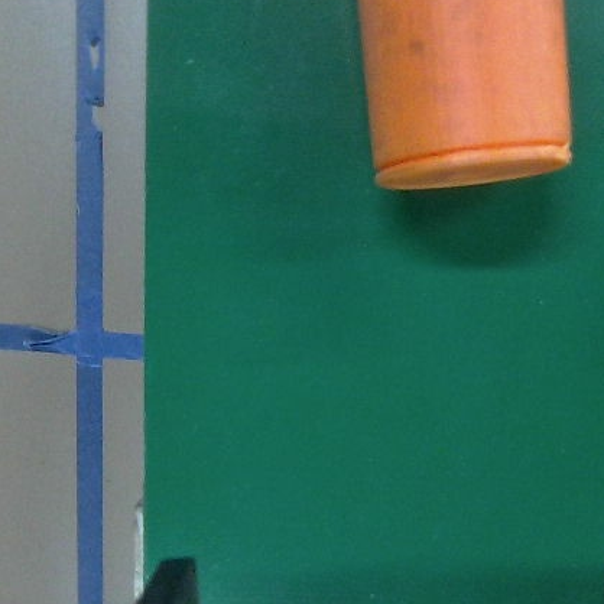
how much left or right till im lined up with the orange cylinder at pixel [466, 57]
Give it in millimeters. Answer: 12 mm to the right
